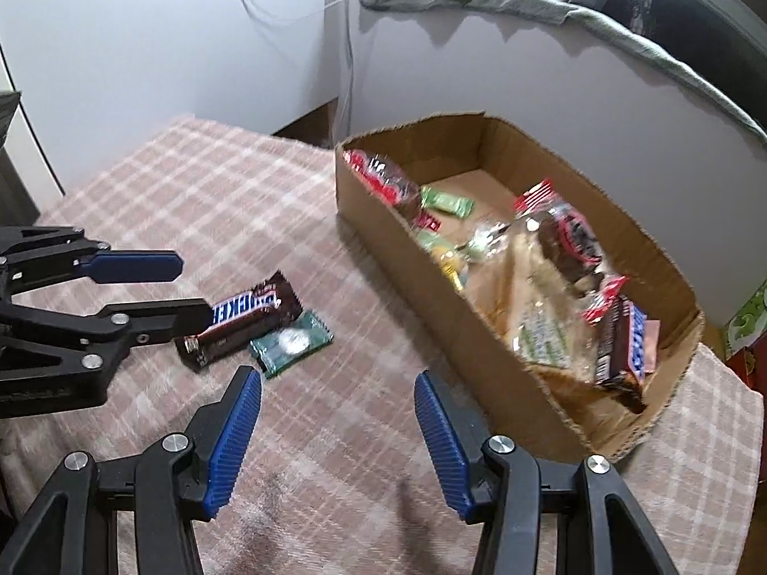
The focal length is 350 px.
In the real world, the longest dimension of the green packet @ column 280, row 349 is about 4.6 centimetres.
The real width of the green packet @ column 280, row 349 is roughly 2.2 centimetres.
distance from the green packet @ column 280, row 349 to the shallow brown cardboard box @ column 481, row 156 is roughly 26.0 centimetres
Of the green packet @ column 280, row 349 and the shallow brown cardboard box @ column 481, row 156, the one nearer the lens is the green packet.
